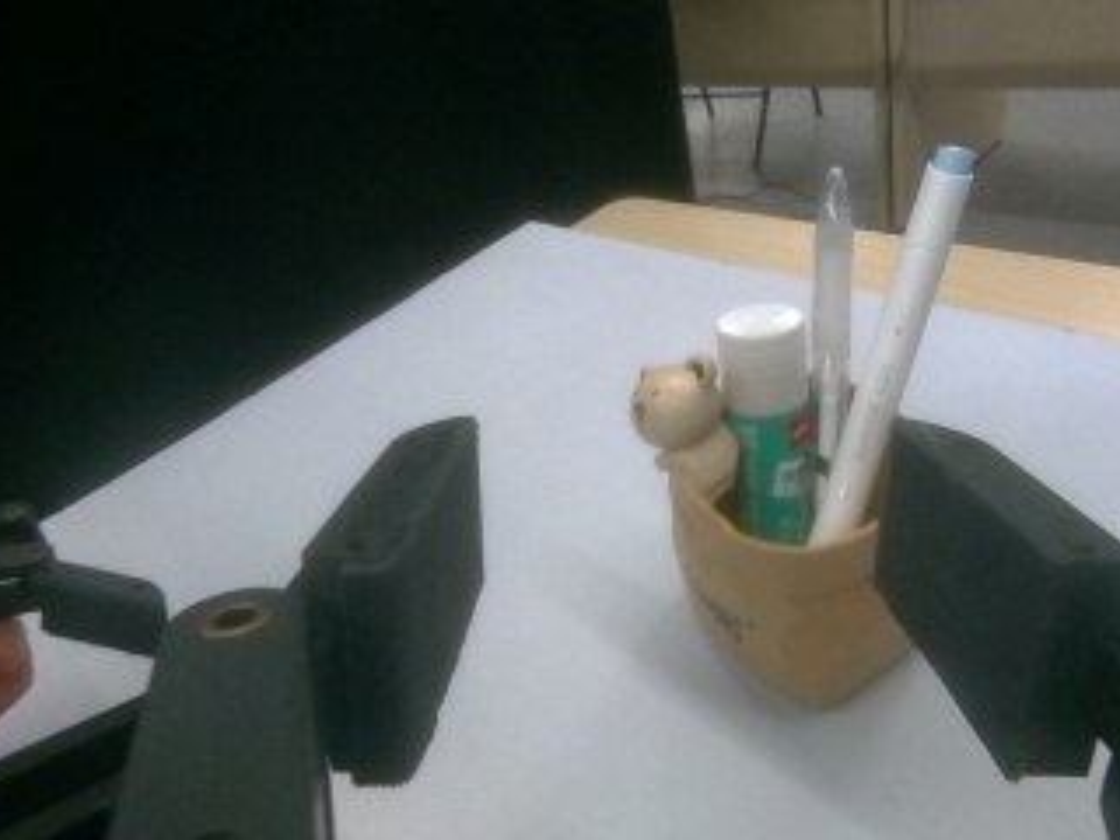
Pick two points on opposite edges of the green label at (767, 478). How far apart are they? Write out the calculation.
Actual size ≈ 2.3 cm
Edges: (739, 481), (812, 474)
Apparent size = √((812 - 739)² + (481 - 474)²) = 73 px
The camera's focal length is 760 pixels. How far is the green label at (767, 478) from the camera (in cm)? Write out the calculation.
Depth = focal length · actual size / apparent size = 760 · 2.3 / 73 = 23.9 cm
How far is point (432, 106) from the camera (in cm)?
103.6
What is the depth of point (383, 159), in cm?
99.9
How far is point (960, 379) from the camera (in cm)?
34.4
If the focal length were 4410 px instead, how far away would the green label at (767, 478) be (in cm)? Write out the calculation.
Depth = focal length · actual size / apparent size = 4410 · 2.3 / 73 = 138.9 cm
